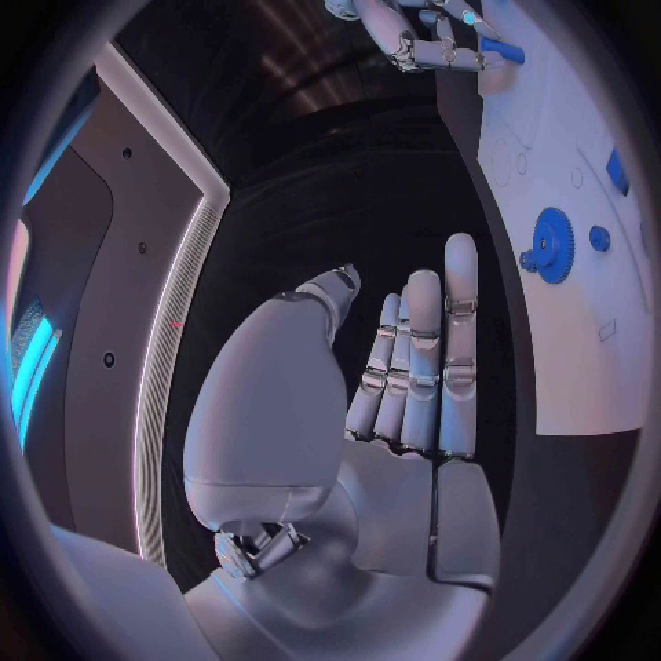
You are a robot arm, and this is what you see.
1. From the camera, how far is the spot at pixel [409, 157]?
Approx. 75.8 cm
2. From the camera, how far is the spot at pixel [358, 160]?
Approx. 87.1 cm
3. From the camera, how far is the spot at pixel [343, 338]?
Approx. 68.7 cm
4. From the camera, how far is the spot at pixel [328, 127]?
Approx. 100.4 cm
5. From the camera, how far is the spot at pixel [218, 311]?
Approx. 102.2 cm
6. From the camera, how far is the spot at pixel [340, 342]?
Approx. 68.5 cm
